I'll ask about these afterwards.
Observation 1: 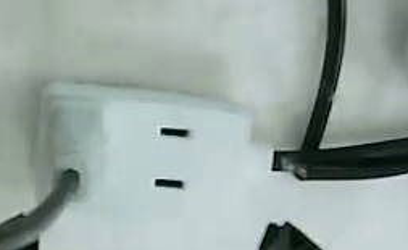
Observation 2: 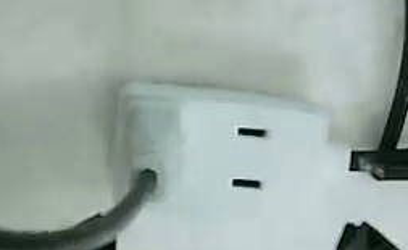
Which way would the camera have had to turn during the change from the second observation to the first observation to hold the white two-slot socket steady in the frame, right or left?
Left
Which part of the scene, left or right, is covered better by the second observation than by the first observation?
Left
